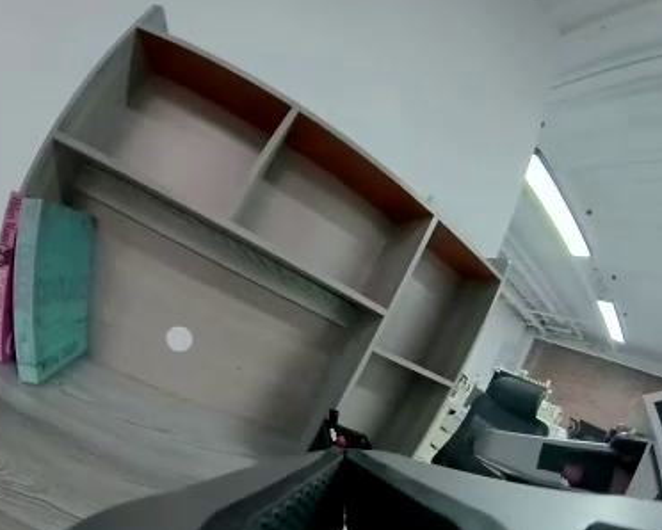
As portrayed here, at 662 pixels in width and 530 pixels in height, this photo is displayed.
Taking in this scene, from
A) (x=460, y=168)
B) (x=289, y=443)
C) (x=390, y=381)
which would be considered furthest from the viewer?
(x=460, y=168)

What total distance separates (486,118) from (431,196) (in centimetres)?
36.5

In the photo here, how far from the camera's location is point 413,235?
52.4cm

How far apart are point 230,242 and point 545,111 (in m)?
2.233

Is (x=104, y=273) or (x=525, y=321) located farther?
(x=525, y=321)

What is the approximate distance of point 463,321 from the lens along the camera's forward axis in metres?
0.609

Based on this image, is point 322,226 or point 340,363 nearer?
point 340,363

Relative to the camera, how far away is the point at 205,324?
0.486 metres

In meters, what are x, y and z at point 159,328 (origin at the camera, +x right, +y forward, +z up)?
(-0.331, 0.456, -0.109)

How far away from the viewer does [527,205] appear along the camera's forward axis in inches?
95.70

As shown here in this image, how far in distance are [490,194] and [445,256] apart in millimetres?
287

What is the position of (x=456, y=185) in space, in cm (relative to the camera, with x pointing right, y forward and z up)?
(33.0, 68.4, 22.1)

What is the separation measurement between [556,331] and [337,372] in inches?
205.79

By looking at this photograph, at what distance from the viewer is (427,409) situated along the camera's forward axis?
54.3 cm

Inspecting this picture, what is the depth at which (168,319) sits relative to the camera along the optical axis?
0.462 m

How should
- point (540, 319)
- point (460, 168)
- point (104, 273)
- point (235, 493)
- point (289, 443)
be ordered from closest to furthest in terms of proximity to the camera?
1. point (235, 493)
2. point (104, 273)
3. point (289, 443)
4. point (460, 168)
5. point (540, 319)

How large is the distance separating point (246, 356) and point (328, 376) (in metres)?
0.174

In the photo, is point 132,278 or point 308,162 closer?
point 132,278

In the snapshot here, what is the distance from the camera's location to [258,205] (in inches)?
20.54

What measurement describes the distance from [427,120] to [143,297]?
761mm

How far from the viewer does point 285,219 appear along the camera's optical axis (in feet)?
1.769

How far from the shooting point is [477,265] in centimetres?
57.4

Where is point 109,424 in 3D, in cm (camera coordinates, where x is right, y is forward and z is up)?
(-32.9, 28.1, -21.4)
